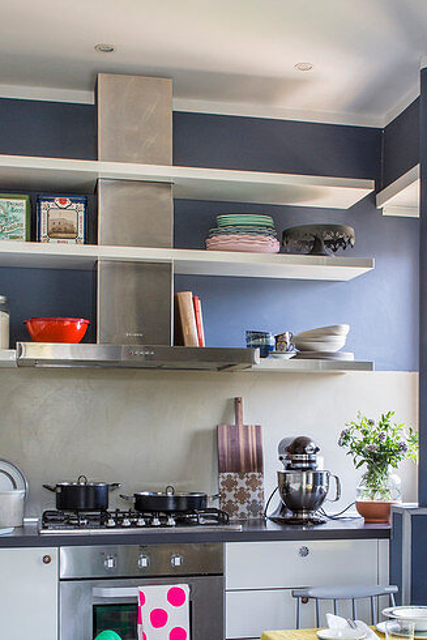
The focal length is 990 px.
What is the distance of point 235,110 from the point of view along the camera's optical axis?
4531mm

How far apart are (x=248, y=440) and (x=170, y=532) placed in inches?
30.6

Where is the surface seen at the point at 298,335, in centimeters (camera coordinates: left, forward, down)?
(-37, 424, 7)

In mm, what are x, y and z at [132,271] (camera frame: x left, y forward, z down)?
(325, 4075, -192)

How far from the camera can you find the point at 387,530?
12.6 feet

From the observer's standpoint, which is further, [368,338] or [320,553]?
[368,338]

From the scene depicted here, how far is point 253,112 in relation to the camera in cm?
452

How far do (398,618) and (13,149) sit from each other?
2.76m

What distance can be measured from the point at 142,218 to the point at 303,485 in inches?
50.1

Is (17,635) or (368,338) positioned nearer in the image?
(17,635)

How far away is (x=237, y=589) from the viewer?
12.2 ft

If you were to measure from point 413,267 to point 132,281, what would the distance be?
144 cm

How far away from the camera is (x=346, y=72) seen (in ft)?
13.6

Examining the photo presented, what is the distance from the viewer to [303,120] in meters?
4.62

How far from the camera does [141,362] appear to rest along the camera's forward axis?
395cm

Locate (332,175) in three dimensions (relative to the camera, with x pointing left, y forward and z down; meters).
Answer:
(-0.55, 4.63, -0.66)

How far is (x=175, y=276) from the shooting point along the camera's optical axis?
174 inches

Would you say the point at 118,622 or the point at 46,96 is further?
the point at 46,96

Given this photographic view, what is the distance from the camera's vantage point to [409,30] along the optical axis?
3.72m

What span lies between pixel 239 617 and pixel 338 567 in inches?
17.3

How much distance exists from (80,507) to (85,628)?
513 mm
